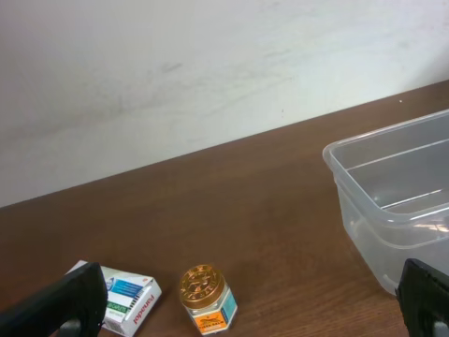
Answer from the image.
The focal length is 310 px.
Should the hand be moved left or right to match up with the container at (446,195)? right
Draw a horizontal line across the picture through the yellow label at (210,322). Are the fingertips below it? no
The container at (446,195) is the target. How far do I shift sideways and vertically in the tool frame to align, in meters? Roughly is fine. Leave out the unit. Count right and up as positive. 0.22, -0.11
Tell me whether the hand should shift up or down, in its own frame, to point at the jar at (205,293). down
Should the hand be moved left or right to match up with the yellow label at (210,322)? left
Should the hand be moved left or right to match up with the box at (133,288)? left
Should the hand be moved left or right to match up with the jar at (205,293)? left
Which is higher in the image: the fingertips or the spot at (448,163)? the spot at (448,163)
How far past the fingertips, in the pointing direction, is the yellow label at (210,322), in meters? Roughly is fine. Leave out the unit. 0.11
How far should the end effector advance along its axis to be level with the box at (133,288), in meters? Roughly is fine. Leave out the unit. 0.15
